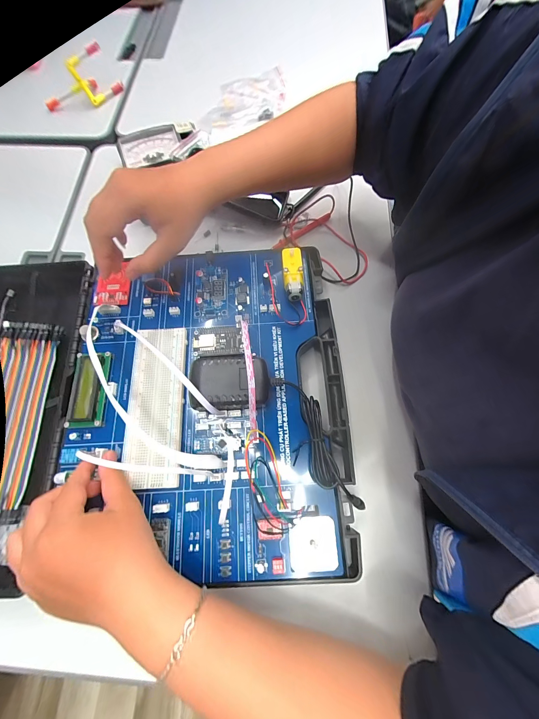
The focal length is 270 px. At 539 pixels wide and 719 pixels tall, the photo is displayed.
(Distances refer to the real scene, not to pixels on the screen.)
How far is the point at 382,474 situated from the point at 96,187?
674 millimetres

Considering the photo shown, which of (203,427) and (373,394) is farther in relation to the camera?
(373,394)

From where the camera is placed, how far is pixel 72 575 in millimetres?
180

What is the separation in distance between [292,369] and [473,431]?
6.55 inches

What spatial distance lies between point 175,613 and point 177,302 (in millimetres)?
284

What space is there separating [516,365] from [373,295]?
0.721 feet

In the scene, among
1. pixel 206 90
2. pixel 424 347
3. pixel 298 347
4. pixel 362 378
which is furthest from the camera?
pixel 206 90

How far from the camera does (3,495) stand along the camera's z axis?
10.80 inches

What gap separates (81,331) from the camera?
0.303m

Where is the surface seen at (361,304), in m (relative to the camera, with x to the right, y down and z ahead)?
(0.123, -0.074, 0.366)

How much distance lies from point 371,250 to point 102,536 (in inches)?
17.19

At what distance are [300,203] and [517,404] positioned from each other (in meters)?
0.366

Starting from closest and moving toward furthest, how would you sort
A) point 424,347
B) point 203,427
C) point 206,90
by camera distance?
point 424,347
point 203,427
point 206,90

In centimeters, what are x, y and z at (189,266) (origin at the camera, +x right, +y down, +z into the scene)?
(-9.9, -11.5, 33.9)

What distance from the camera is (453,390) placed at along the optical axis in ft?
0.703

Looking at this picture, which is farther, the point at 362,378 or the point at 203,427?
the point at 362,378

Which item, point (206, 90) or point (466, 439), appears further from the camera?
point (206, 90)

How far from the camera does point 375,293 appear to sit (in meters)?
0.368

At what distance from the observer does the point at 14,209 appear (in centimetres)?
51.9

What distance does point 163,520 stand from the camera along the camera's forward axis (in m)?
0.254

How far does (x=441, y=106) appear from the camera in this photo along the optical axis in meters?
0.198

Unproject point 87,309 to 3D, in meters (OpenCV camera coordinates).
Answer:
(-0.218, -0.060, 0.327)

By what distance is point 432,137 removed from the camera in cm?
20.7
